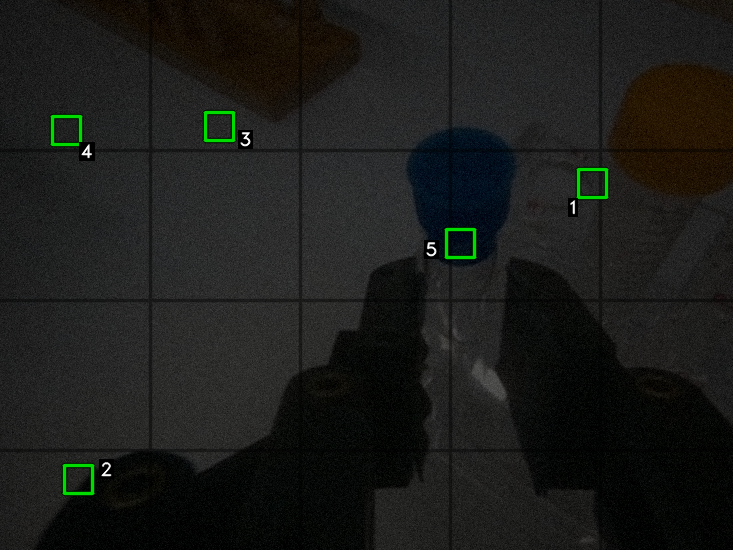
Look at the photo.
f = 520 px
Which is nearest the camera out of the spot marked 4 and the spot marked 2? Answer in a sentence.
I'd say the spot marked 2.
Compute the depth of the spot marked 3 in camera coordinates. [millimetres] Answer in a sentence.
The spot marked 3 sits about 269 millimeters away.
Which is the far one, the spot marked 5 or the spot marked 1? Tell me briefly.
The spot marked 1, by depth.
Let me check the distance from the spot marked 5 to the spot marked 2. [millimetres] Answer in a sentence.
That's roughly 164 millimeters.
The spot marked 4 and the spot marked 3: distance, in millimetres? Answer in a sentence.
The distance is about 78 millimeters.
